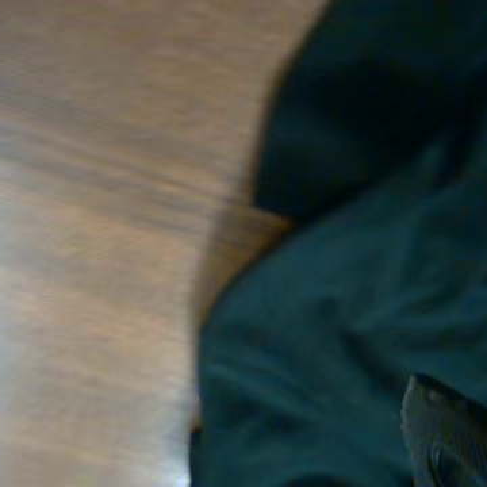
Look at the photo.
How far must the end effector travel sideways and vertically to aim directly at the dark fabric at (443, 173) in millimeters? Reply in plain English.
To point right at the dark fabric, I need to shift 113 mm to the right and 13 mm up.
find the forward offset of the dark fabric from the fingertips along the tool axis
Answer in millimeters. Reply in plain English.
The forward offset of the dark fabric from the gripper's fingertips along the tool axis is 123 mm.
